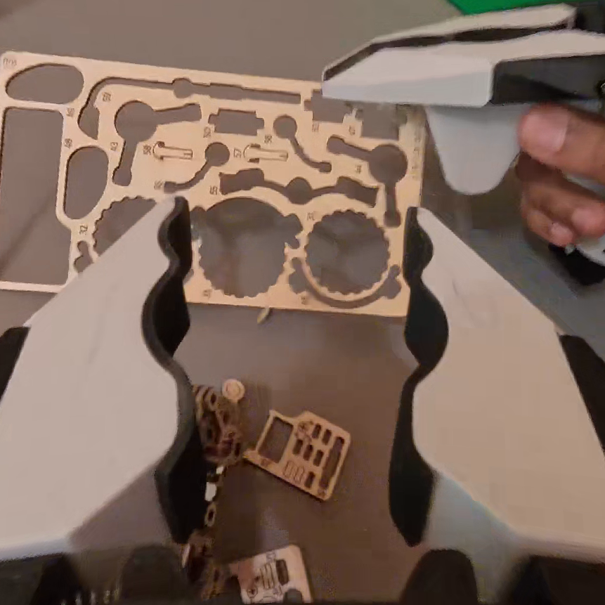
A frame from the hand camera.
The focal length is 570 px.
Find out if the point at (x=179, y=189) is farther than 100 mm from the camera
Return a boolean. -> True
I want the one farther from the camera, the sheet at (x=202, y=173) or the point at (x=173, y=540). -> sheet at (x=202, y=173)
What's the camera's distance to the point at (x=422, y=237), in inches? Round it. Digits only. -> 5
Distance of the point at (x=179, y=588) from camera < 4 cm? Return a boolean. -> False
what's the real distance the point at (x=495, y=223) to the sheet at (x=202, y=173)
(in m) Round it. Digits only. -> 0.17
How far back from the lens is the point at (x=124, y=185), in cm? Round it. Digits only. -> 22
